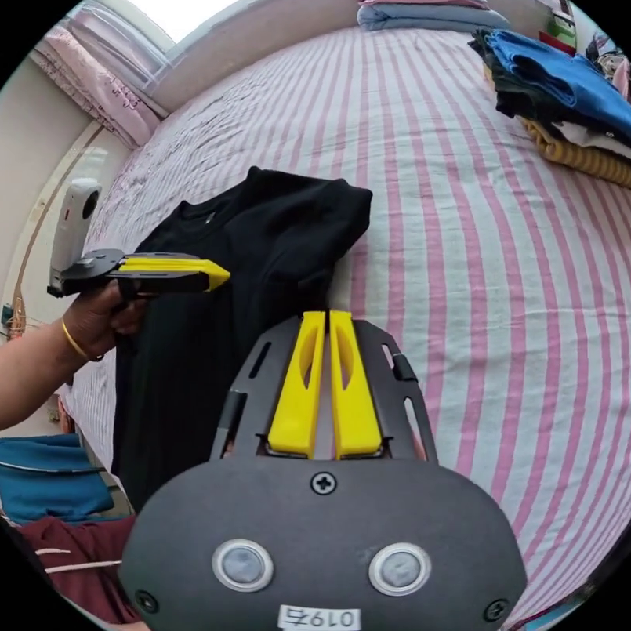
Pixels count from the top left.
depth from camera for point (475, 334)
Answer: Approximately 16.7 cm.
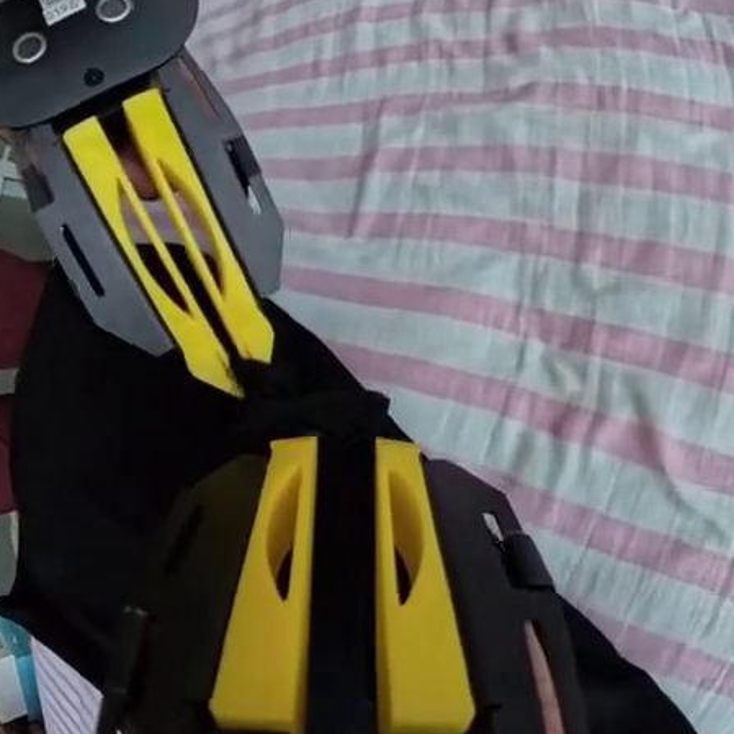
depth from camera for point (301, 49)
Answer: Approximately 30.5 cm.
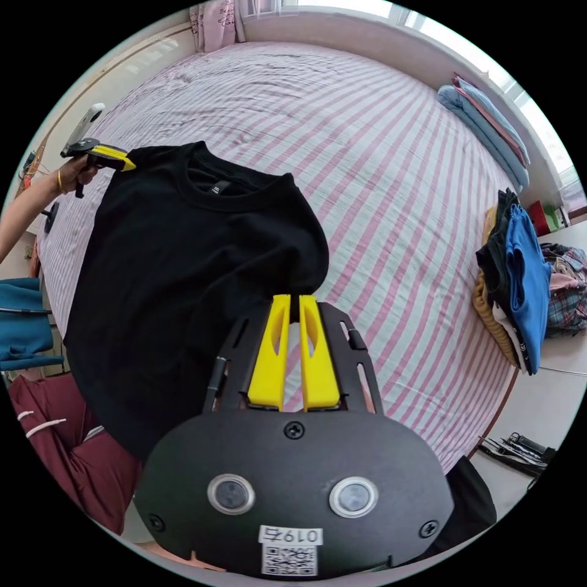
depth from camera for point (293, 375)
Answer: Approximately 23.4 cm.
